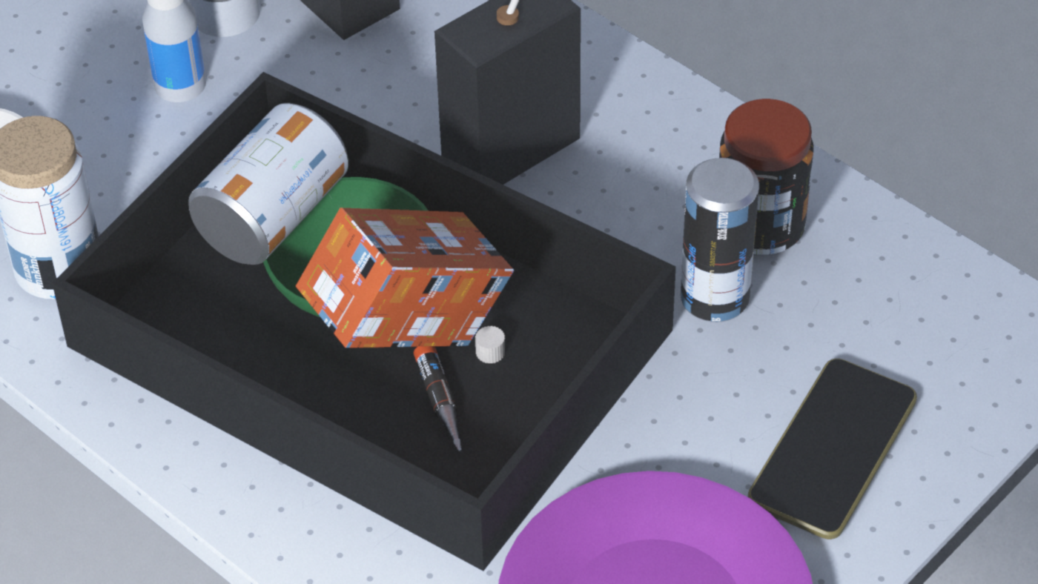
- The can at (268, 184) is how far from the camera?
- 1.88 m
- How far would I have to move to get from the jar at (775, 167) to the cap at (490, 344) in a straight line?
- 0.25 m
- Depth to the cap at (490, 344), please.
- 1.90 m
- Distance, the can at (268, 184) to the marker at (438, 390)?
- 0.20 m
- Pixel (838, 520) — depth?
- 1.81 m
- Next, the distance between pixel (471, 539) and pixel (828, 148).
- 1.63 m
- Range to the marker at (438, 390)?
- 1.88 m
